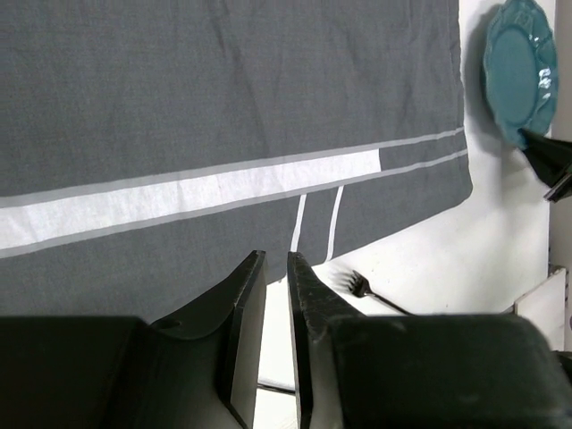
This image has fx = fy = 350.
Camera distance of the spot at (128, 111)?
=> Roughly 24.2 cm.
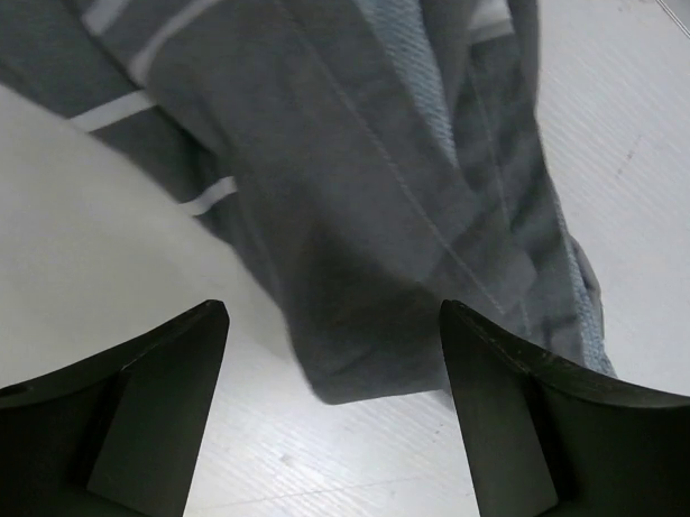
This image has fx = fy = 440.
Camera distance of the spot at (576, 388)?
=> Roughly 7.2 cm.
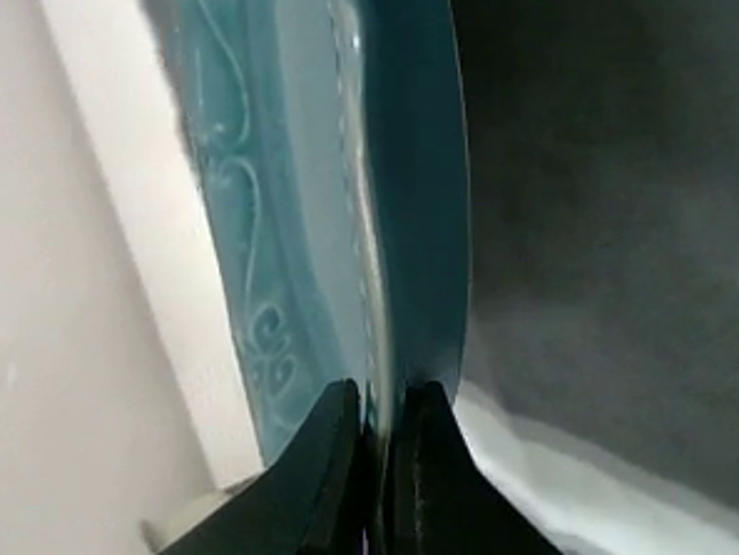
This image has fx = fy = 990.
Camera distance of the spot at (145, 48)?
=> Roughly 50.2 cm.
